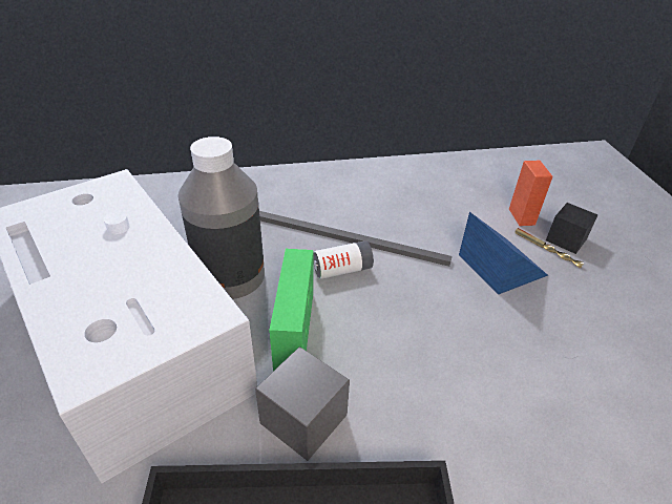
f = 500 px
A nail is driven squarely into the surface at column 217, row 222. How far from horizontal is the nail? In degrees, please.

0°

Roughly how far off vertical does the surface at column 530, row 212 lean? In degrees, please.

0°

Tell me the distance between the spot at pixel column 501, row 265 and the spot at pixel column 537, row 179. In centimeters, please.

11.0 cm

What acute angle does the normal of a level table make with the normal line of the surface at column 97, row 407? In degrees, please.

90°

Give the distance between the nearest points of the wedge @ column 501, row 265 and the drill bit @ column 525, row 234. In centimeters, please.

1.2 cm

